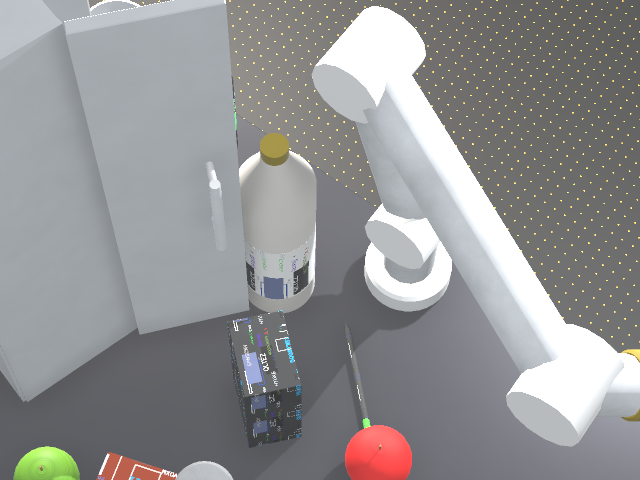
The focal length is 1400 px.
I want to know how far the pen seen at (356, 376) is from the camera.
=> 1.64 meters.
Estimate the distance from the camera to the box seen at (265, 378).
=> 1.48 meters.
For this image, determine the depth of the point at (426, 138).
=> 1.35 meters.
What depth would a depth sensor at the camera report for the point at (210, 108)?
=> 1.29 meters.
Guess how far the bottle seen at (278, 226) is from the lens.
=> 1.49 meters.
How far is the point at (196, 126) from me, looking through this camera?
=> 1.31 meters.
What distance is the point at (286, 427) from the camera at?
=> 1.57 meters.
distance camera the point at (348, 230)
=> 1.74 meters.
